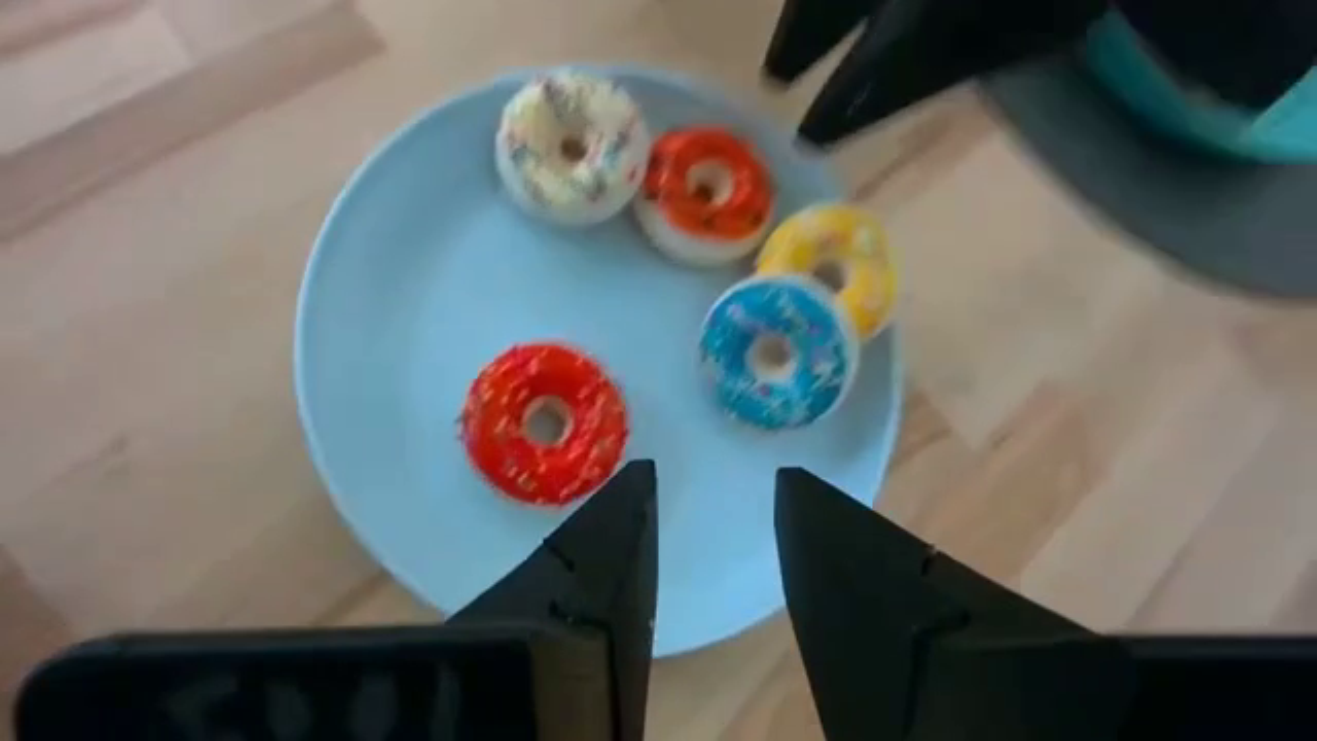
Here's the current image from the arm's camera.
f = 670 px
will need to grip the blue-iced sprinkled donut at 778,342, how wide is it
(in mm) Number only.
46
How far does the blue-iced sprinkled donut at 778,342 sit from the red donut at 542,390? (in mm) Number only.
75
